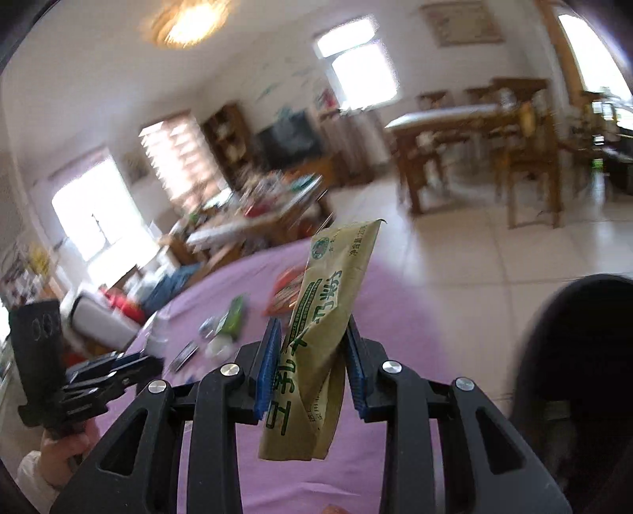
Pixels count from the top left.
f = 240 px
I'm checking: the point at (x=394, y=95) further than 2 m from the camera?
yes

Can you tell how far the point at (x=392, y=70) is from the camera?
2.24 m

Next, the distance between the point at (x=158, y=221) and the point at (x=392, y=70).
3.94 m

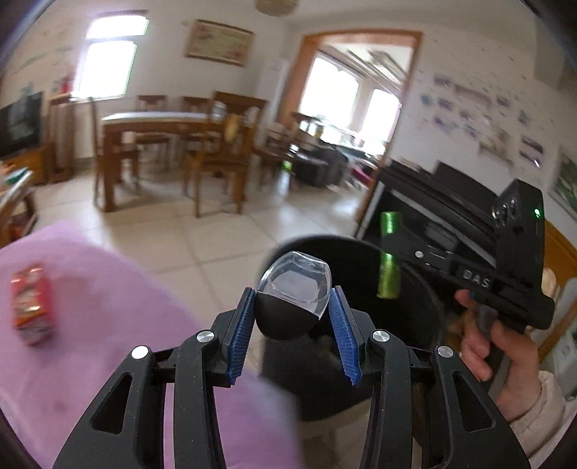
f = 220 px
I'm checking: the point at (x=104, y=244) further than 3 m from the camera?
no

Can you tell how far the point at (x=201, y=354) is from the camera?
0.07 m

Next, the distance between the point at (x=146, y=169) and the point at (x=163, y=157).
0.35 m

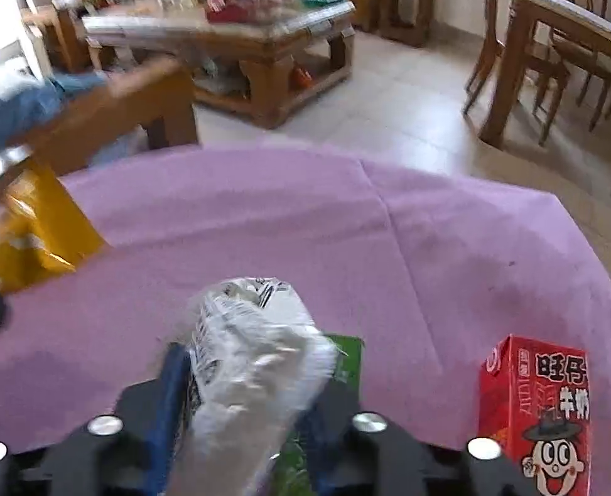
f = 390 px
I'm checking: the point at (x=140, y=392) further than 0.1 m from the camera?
no

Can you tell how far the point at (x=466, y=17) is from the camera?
2.52 m

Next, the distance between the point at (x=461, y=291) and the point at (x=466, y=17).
3.24 m

